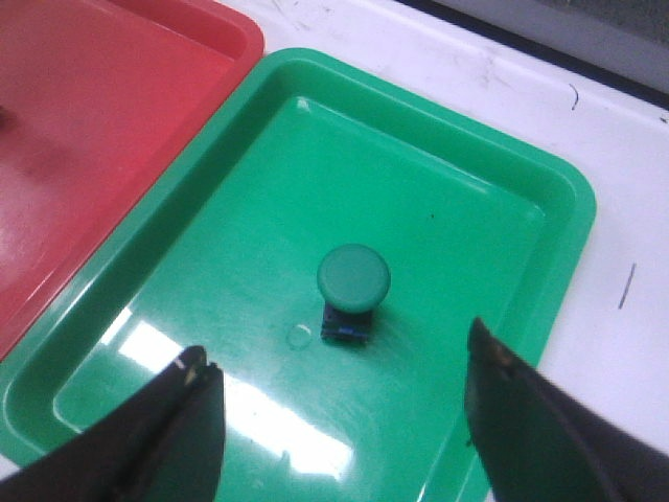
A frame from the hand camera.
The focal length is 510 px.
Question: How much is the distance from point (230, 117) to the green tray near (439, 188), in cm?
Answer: Approx. 16.0 cm.

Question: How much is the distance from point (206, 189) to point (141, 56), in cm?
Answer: Approx. 14.2 cm.

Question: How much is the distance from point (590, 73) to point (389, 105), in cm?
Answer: Approx. 18.8 cm.

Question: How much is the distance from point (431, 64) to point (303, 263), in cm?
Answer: Approx. 21.0 cm.

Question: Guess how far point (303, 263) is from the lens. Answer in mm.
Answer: Approx. 347 mm.

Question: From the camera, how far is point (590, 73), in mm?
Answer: Approx. 436 mm.

